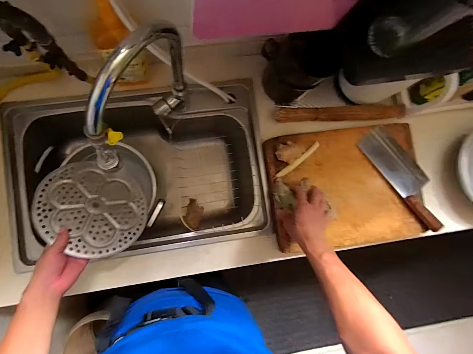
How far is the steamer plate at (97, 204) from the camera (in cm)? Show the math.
Edge pixels: (30, 211), (149, 211)
Actual size ≈ 27.9 cm
Apparent size = 149 − 30 = 119 px
Focal length ≈ 260 px
Distance = focal length × actual size / apparent size = 260 × 27.9 / 119 = 61.0 cm
